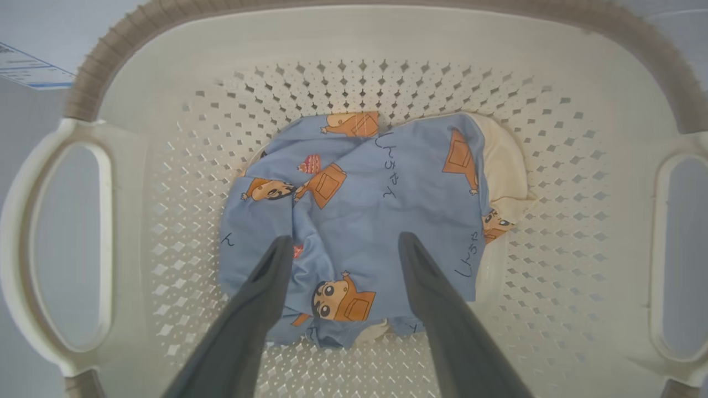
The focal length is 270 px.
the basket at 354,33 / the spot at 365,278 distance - 17.4 centimetres
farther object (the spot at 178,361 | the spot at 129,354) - the spot at 178,361
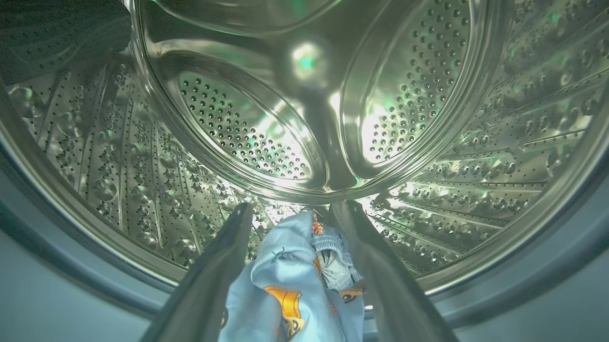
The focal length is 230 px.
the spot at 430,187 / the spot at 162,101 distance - 44.1 centimetres
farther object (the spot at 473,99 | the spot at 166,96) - the spot at 166,96
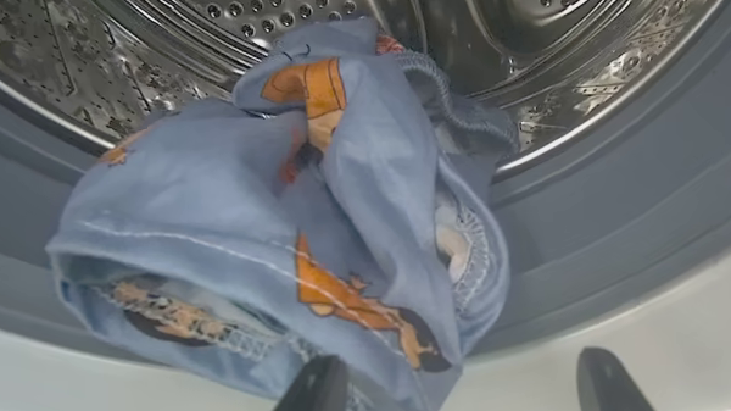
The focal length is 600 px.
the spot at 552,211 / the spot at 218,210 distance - 9.5 centimetres
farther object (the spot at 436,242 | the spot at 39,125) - the spot at 39,125
